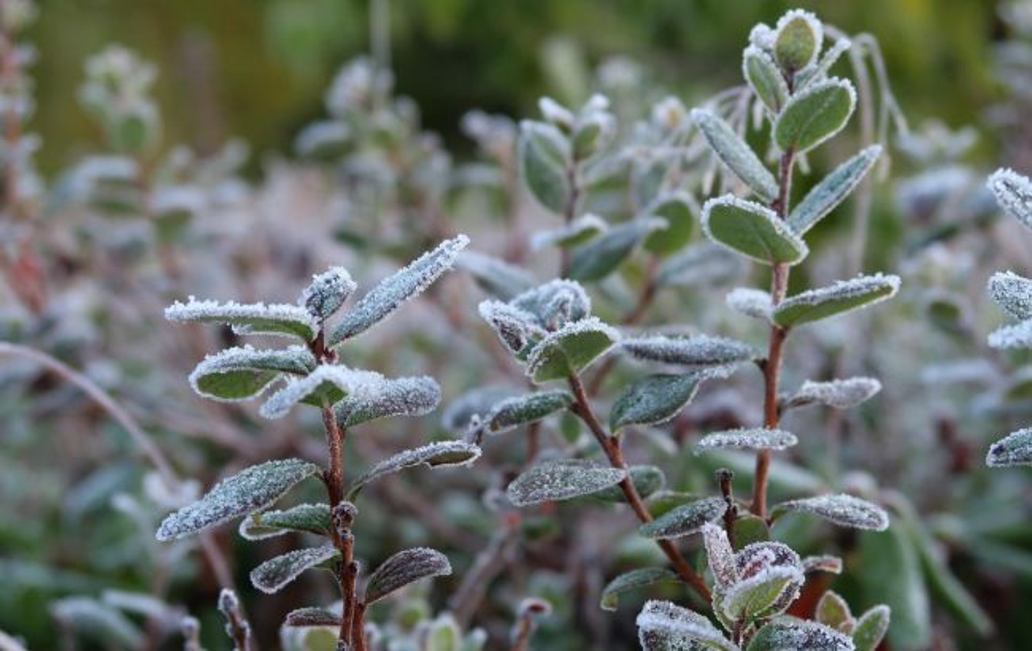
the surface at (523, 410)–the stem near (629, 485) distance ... 2 centimetres
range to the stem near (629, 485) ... 24 centimetres
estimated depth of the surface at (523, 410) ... 23 centimetres
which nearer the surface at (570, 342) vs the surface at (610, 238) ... the surface at (570, 342)
